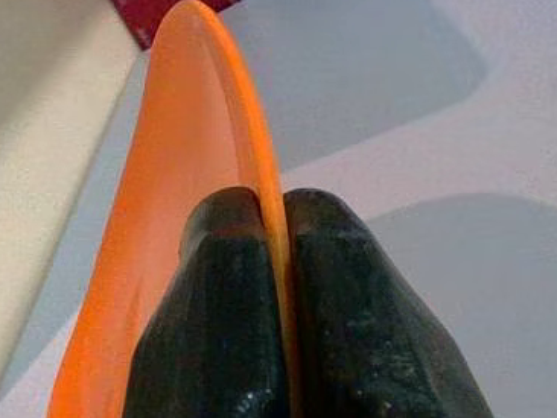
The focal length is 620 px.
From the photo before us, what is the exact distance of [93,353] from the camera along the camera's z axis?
24.2 centimetres

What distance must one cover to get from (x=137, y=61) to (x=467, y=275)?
599mm

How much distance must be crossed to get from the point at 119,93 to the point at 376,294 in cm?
66.6

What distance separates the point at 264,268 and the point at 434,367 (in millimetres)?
21

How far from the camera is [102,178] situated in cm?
51.5

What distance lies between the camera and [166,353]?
0.064 metres

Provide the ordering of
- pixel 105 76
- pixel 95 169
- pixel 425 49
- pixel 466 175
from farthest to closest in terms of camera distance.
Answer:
pixel 105 76
pixel 95 169
pixel 425 49
pixel 466 175

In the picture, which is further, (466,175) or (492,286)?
(466,175)

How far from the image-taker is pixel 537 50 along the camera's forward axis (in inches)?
14.41

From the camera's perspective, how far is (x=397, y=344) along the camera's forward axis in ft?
0.210

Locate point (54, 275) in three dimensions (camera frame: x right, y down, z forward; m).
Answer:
(-0.159, 0.047, 0.427)

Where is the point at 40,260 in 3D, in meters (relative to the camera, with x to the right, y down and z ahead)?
(-0.179, 0.039, 0.452)

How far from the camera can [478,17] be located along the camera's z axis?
433mm

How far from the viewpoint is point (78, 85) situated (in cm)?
60.5

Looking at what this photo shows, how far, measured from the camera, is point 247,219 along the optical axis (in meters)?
0.081

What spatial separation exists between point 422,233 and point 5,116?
346 mm

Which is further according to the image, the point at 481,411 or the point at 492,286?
the point at 492,286

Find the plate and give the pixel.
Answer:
(180,152)
